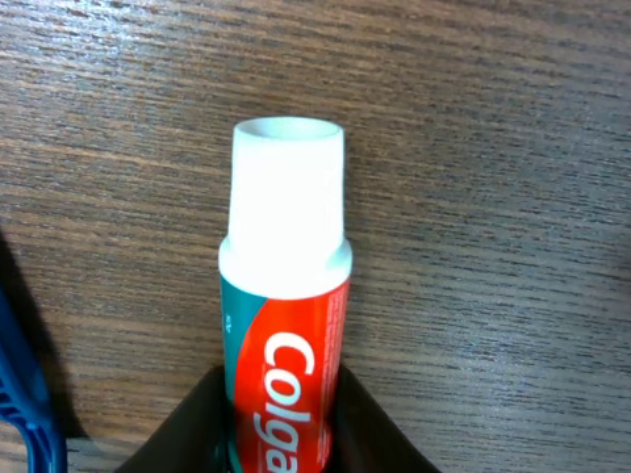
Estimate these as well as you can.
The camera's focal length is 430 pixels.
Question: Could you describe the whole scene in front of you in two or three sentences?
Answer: I am looking down at a brown wood-grain surface with a red and teal Colgate tube with a white cap in the middle. Dark gripper fingers are at the bottom edge, on either side of the tube. Part of a blue object shows at the lower left edge.

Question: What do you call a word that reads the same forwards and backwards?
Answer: A palindrome

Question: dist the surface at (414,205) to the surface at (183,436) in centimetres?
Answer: 5.6 cm.

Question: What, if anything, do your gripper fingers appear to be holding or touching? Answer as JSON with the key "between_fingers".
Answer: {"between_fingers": "Colgate toothpaste tube"}

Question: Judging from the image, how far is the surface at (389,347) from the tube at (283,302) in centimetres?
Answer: 3.9 cm.

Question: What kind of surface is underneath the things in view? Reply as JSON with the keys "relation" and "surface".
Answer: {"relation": "on", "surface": "dark brown wood-grain surface"}

